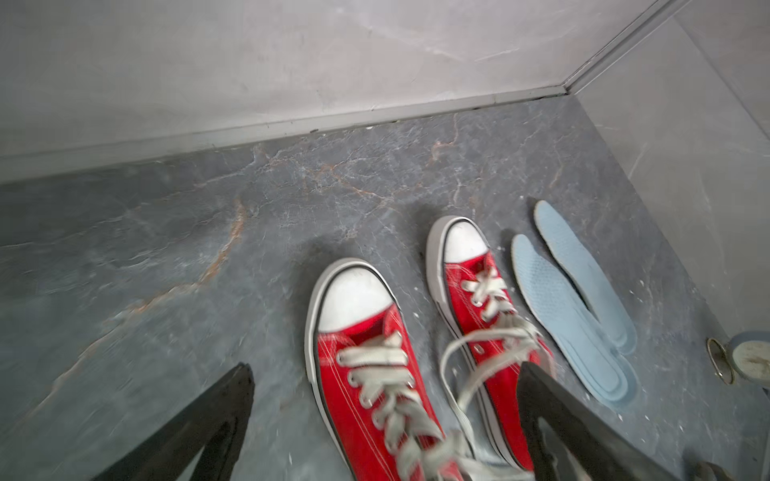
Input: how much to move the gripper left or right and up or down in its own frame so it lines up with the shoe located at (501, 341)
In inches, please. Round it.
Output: The gripper should go 4 inches right and 4 inches down.
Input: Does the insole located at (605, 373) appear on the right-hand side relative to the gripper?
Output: Yep
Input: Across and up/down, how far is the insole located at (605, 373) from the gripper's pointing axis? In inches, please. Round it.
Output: It's 12 inches right and 9 inches down.
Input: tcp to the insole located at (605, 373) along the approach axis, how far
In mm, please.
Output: It's 179 millimeters.
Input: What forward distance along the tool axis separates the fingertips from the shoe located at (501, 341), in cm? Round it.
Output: The shoe located at (501, 341) is 12 centimeters ahead.
